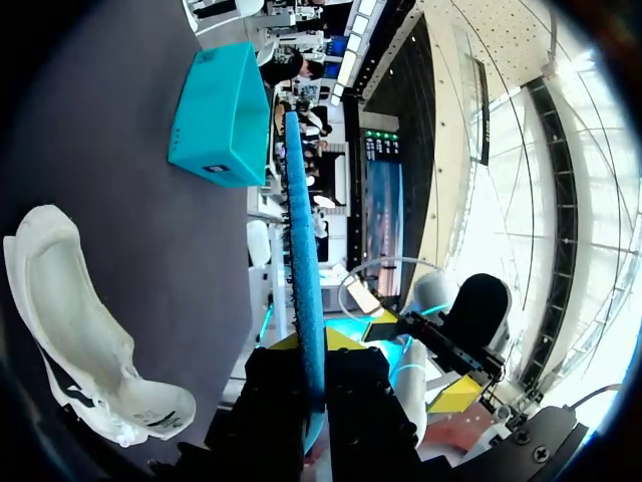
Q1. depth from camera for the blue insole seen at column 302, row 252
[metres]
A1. Its depth is about 0.072 metres.

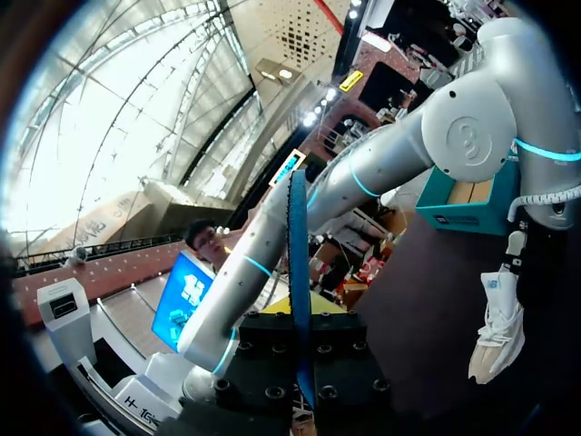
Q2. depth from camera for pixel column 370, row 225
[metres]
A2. Its depth is about 2.412 metres.

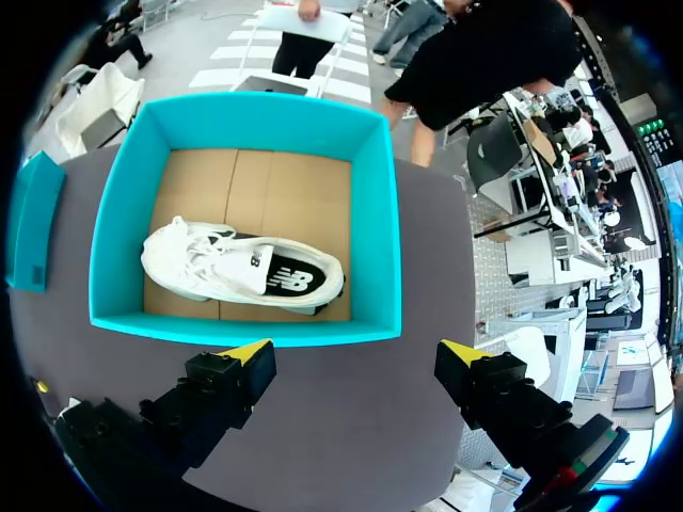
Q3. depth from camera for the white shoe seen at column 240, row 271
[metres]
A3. Its depth is about 0.218 metres.

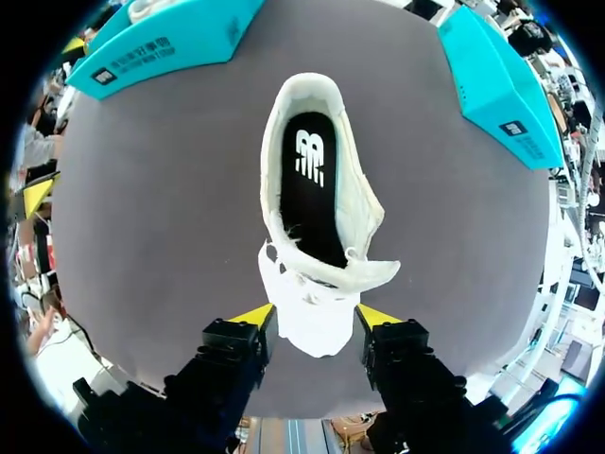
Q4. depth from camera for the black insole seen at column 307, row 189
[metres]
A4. Its depth is about 0.197 metres.

